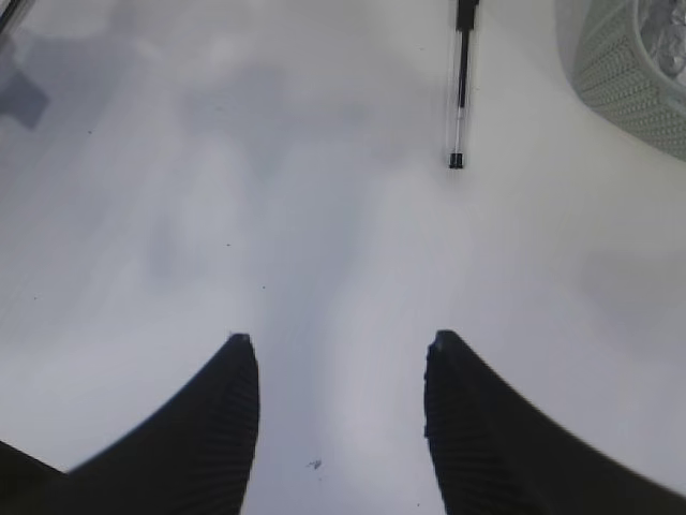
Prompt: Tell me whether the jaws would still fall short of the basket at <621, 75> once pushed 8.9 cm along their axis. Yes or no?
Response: Yes.

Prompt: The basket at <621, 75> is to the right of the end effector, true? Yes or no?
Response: Yes.

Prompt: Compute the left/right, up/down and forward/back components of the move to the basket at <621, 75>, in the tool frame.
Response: Right by 13.8 cm, up by 3.9 cm, forward by 16.0 cm.

